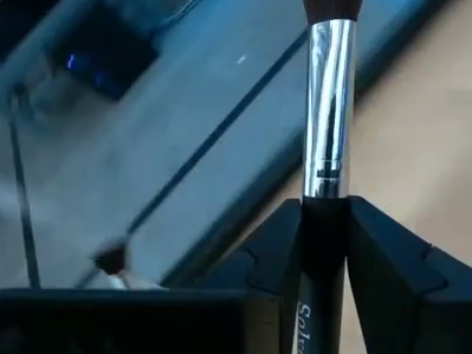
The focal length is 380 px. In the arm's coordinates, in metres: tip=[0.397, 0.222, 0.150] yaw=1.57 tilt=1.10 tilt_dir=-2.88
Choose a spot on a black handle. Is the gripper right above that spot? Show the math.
Black handle: pixel (321, 232)
Where the gripper would land: (321, 220)
Error right in the image ≈ 0.003 m
Error up in the image ≈ -0.010 m
Image right, in the arm's axes = (cos(yaw), sin(yaw)) = (cos(1.57), sin(1.57)) = (0.001, 1.000)
Image up, in the arm's axes = (-sin(yaw), cos(yaw)) = (-1.000, 0.001)
Move = error right · image right + error up · image up = 0.003 · (0.001, 1.000) + (-0.010) · (-1.000, 0.001) = (0.010, 0.003) m
New position = tip + move = (0.397, 0.222) + (0.010, 0.003) = (0.407, 0.225) m
Length of the move = √(0.010² + 0.003²) = 0.010 m
Lined up (within 0.02 m)? 0.010 < 0.02, so yes
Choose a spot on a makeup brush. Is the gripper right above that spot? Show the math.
Makeup brush: pixel (327, 68)
Where the gripper would land: (321, 220)
Error right in the image ≈ 0.017 m
Error up in the image ≈ 0.022 m
Image right, in the arm's axes = (cos(yaw), sin(yaw)) = (cos(1.57), sin(1.57)) = (0.001, 1.000)
Image up, in the arm's axes = (-sin(yaw), cos(yaw)) = (-1.000, 0.001)
Move = error right · image right + error up · image up = 0.017 · (0.001, 1.000) + 0.022 · (-1.000, 0.001) = (-0.022, 0.017) m
New position = tip + move = (0.397, 0.222) + (-0.022, 0.017) = (0.375, 0.239) m
Length of the move = √((-0.022)² + 0.017²) = 0.028 m
Lined up (within 0.02 m)? 0.028 ≥ 0.02, so no
